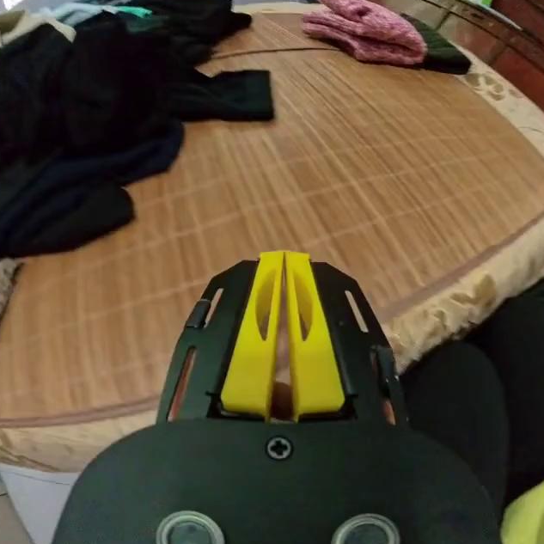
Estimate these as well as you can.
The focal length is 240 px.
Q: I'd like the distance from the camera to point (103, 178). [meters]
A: 0.281 m
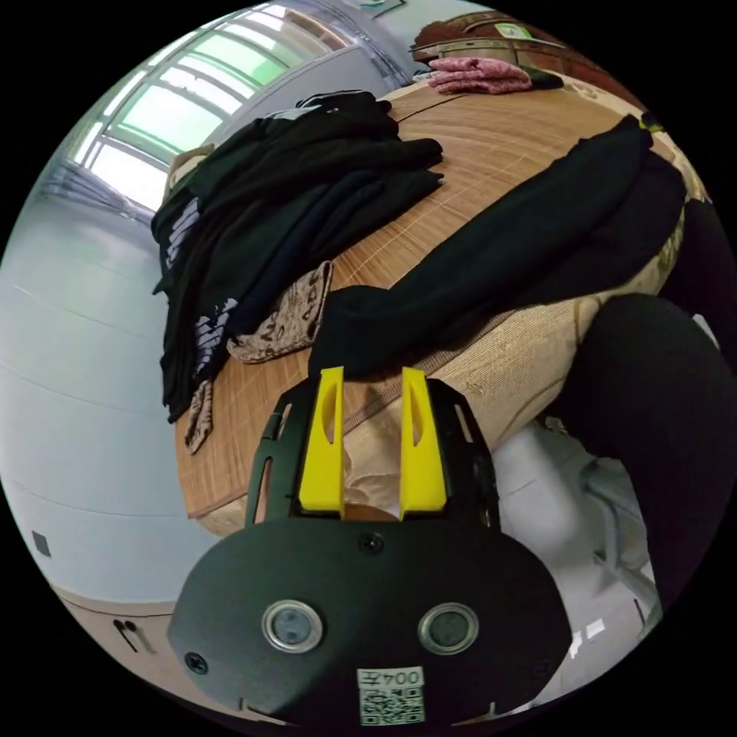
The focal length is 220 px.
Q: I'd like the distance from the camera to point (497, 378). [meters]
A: 0.171 m
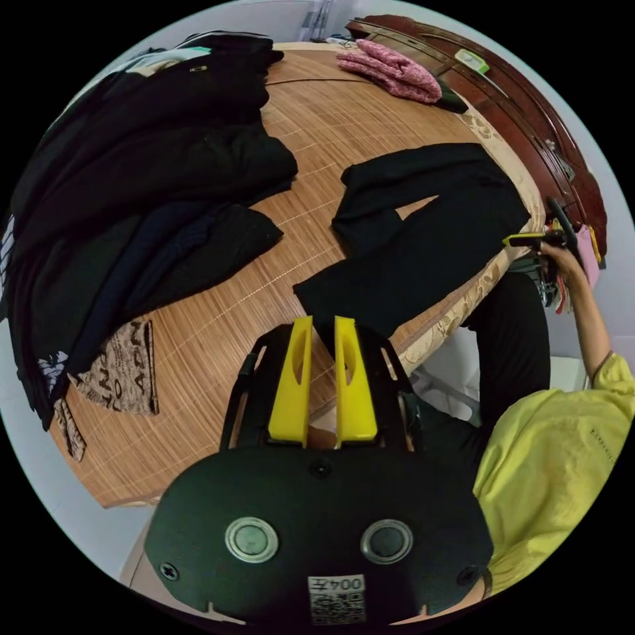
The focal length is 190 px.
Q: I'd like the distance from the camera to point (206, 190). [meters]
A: 0.159 m
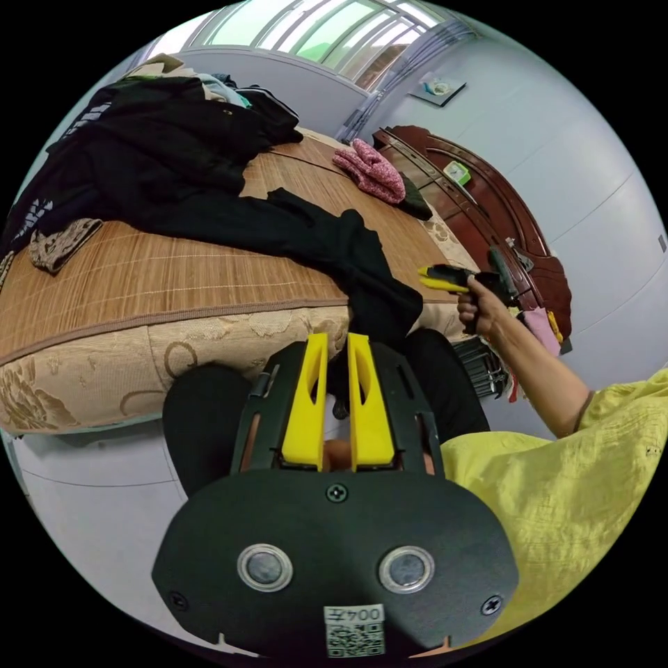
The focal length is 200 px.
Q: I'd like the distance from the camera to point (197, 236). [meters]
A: 0.248 m
